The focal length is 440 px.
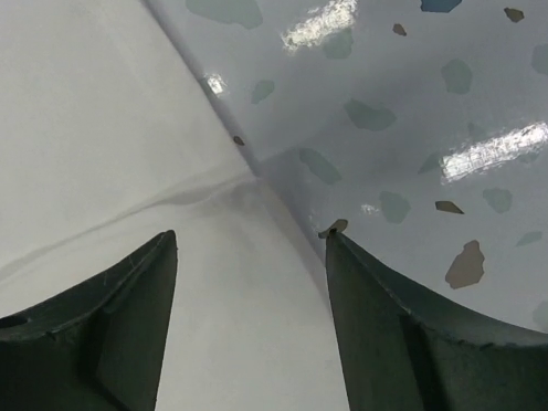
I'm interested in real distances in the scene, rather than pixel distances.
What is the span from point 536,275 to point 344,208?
77mm

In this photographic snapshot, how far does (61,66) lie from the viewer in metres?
0.182

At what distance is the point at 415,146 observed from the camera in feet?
0.529

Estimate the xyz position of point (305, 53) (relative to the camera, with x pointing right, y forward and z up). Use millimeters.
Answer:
(11, 157, 55)

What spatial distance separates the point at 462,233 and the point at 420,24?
79mm

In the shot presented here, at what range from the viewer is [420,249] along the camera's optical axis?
0.582 ft

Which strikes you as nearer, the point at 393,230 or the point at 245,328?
the point at 393,230

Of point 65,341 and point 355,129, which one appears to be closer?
point 65,341

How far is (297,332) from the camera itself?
20.9cm

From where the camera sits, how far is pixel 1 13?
0.179m

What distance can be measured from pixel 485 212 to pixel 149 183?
0.139 meters

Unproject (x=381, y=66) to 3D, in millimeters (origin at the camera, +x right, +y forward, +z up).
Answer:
(38, 153, 49)

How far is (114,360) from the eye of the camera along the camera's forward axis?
0.274 ft

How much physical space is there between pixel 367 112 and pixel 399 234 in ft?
0.169

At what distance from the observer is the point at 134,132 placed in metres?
0.187

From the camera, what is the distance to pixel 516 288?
175 millimetres

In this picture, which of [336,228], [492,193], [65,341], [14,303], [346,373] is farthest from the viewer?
[14,303]

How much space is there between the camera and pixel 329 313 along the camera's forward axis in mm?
200

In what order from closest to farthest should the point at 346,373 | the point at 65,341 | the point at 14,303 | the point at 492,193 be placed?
1. the point at 65,341
2. the point at 346,373
3. the point at 492,193
4. the point at 14,303

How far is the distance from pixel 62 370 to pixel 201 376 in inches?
7.47

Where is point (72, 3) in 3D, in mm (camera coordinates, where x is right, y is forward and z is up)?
(-82, 169, 82)

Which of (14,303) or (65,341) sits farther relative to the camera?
(14,303)

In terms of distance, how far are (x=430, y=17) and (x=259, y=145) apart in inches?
3.00
